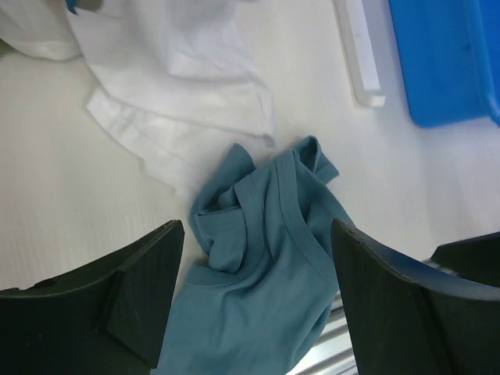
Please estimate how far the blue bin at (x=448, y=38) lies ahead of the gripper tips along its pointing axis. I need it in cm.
About 29.7 centimeters

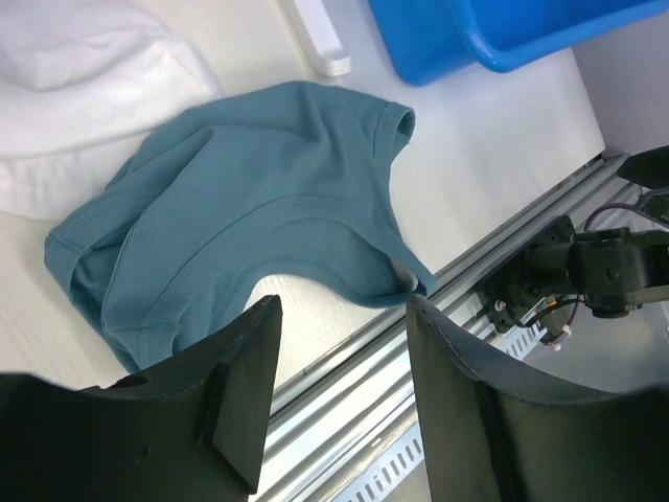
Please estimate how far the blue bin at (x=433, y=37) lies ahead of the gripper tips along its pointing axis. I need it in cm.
About 30.2 centimeters

